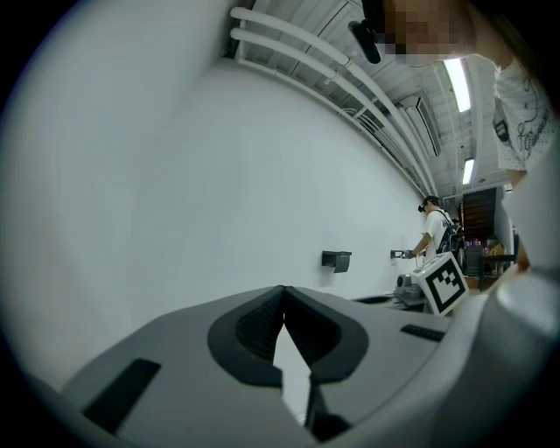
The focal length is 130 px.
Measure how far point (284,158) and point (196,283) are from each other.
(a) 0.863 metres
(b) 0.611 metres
a

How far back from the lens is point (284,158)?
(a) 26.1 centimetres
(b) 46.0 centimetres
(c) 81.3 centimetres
c

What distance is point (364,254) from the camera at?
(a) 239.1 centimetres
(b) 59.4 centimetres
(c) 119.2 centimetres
c

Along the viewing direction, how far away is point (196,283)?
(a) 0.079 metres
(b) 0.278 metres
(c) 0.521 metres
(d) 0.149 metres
c

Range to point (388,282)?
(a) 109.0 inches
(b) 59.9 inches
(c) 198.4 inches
b

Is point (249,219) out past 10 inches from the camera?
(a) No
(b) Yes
b

